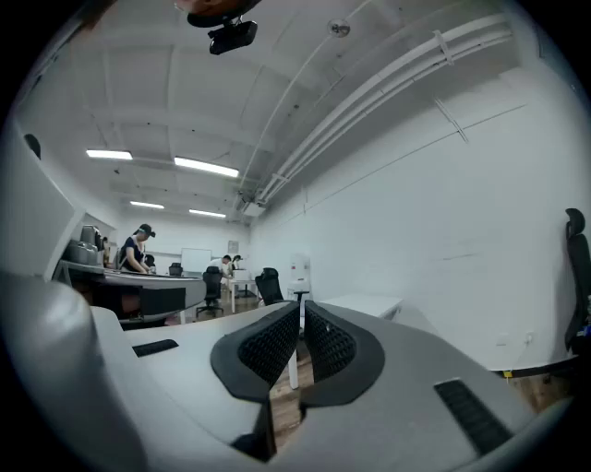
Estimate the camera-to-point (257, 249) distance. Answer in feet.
15.7

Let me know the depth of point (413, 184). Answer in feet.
3.6

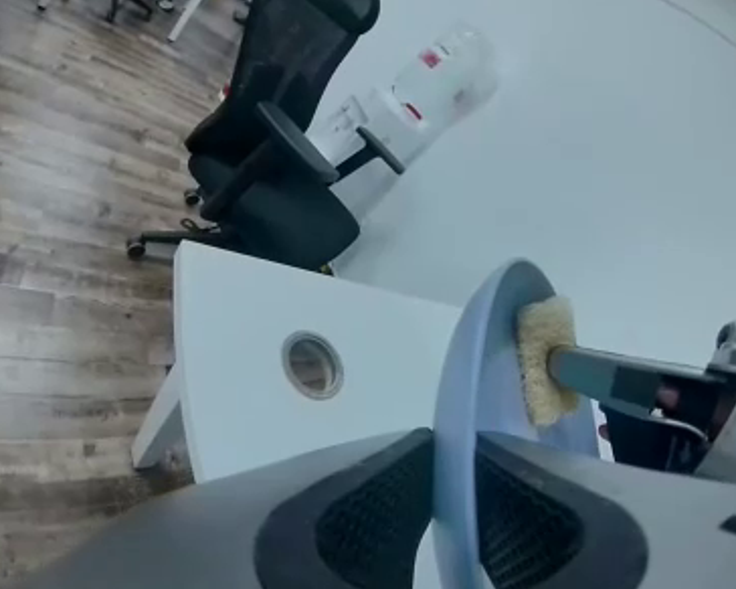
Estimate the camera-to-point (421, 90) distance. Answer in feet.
3.6

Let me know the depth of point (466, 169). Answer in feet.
3.7

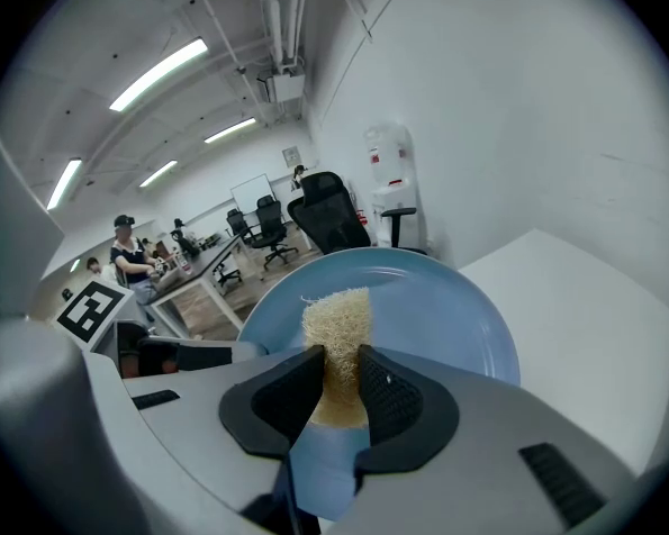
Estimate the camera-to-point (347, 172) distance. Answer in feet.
8.0

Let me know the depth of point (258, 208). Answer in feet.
8.9

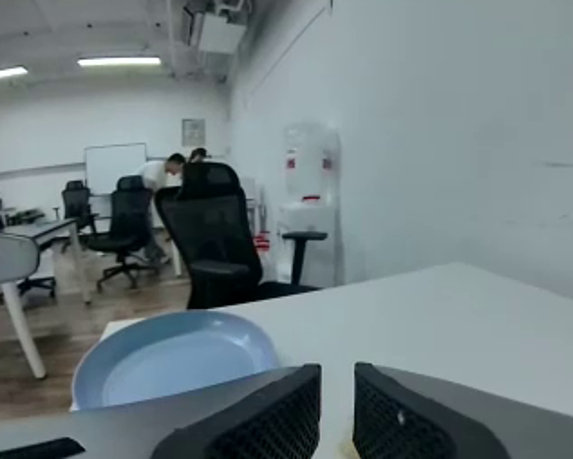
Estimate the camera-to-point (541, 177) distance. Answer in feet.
1.7

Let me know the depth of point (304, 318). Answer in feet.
1.5

